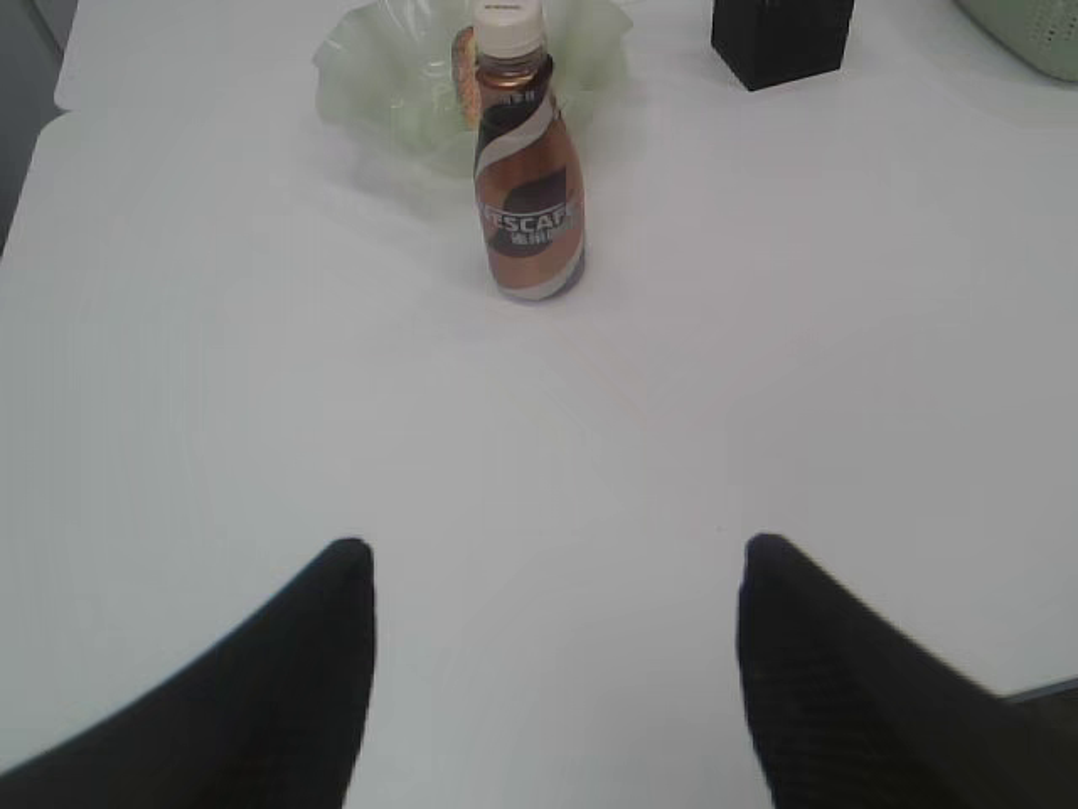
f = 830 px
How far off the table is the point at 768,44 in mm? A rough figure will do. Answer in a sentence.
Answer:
The point at 768,44 is 35mm above the table.
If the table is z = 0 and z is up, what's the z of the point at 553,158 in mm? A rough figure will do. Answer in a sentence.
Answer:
The point at 553,158 is 96mm above the table.
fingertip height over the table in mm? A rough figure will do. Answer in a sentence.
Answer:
To bring its tips level with the table, the hand must descend 242mm.
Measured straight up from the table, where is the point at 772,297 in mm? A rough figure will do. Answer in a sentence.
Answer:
Measured up from the table, the point at 772,297 is at 0mm.
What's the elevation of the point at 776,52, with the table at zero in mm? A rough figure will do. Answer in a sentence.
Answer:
Relative to the table, the height of the point at 776,52 is 27mm.
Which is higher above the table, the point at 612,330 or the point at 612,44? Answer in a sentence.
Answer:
Of the point at 612,330 and the point at 612,44, the point at 612,44 is higher.
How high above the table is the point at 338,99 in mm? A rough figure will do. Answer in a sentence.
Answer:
The point at 338,99 is 50mm above the table.
